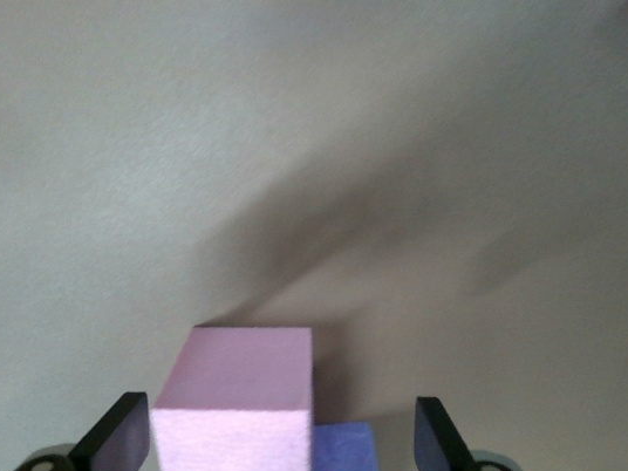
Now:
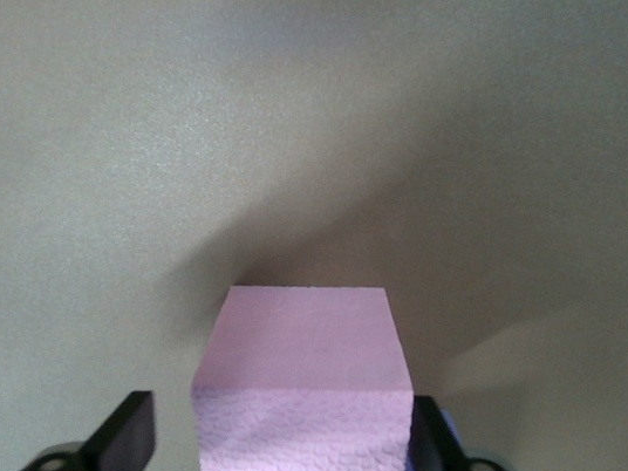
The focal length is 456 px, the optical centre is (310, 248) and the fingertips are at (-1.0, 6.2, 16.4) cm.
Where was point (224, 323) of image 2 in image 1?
[182, 359]
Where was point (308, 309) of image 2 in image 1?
[247, 347]
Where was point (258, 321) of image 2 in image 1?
[208, 357]
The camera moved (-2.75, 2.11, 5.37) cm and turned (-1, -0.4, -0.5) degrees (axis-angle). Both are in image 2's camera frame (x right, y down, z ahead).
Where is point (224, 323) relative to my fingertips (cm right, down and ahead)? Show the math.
Same point in image 1: (182, 359)
Lens distortion: small
Corrected for the turn = (182, 359) rotated by (1, 0.4, 0.5) degrees = (185, 349)
Parallax in x = 185 - 224 = -39 px
Pixels from centre = 185 - 310 = -125 px
Depth = (focal length * move right - pixels from centre * move ahead) / parallax = (456 * (-2.75) - (-125) * 5.37) / (-39) = (-1254 - (-671.25)) / (-39) = -582.75 / (-39) = 14.9 cm
Right of the camera = (x - centre x) * depth / focal length = (224 - 310) * 14.9 / 456 = -2.8 cm
Down from the camera = (y - centre y) * depth / focal length = (323 - 248) * 14.9 / 456 = 2.5 cm
From the fingertips = (right, down, depth) - fingertips = (-2.8, 2.5, 14.9) - (-1.0, 6.2, 16.4) = (-1.8, -3.7, -1.5) cm
Would closing now pinch that exact spot? no
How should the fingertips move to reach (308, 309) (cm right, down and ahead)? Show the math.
Same point in image 1: (247, 347)
Lens distortion: small
Corrected for the turn = (247, 347) rotated by (1, 0.4, 0.5) degrees = (250, 338)
Parallax in x = 250 - 308 = -58 px
Pixels from centre = 250 - 310 = -60 px
Depth = (focal length * move right - pixels from centre * move ahead) / parallax = (456 * (-2.75) - (-60) * 5.37) / (-58) = (-1254 - (-322.2)) / (-58) = -931.8 / (-58) = 16.1 cm
Right of the camera = (x - centre x) * depth / focal length = (308 - 310) * 16.1 / 456 = -0.1 cm
Down from the camera = (y - centre y) * depth / focal length = (309 - 248) * 16.1 / 456 = 2.2 cm
From the fingertips = (right, down, depth) - fingertips = (-0.1, 2.2, 16.1) - (-1.0, 6.2, 16.4) = (0.9, -4.0, -0.3) cm
Would closing now pinch that exact spot? no
